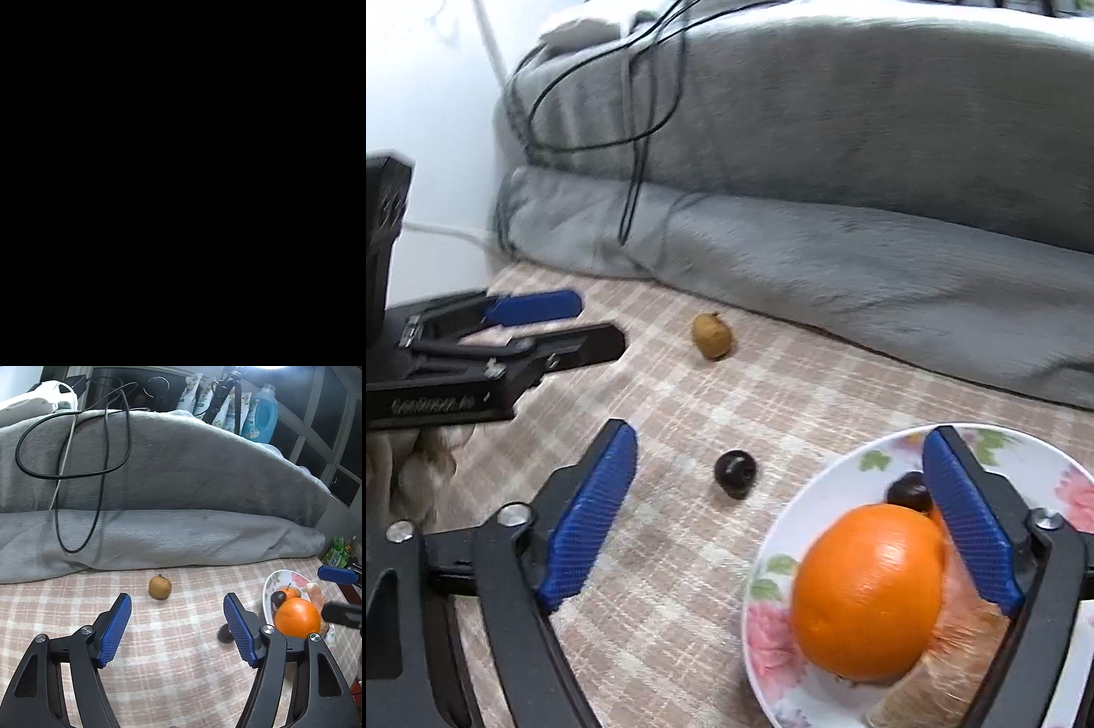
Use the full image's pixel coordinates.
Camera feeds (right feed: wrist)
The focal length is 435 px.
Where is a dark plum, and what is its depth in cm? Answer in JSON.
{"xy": [735, 473], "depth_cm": 21.7}
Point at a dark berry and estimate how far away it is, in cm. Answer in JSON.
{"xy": [907, 492], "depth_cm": 17.3}
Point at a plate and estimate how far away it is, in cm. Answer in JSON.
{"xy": [1076, 482], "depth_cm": 15.9}
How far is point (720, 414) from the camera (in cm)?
26.5
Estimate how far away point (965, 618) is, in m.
0.109
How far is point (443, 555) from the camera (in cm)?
5.5
